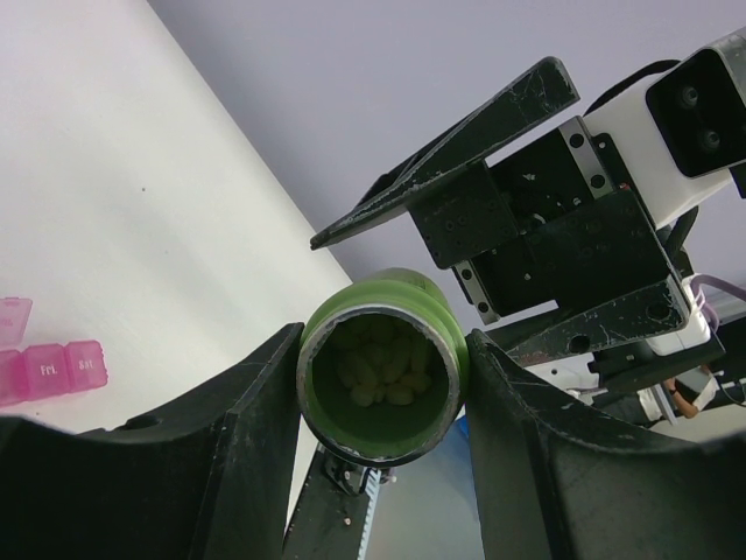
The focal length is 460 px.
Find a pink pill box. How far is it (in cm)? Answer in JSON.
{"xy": [48, 370], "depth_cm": 33.8}
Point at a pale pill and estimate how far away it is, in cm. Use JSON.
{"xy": [400, 396], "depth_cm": 13.0}
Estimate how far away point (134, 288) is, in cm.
45.3
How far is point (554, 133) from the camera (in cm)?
20.7
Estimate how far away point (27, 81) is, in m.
0.443
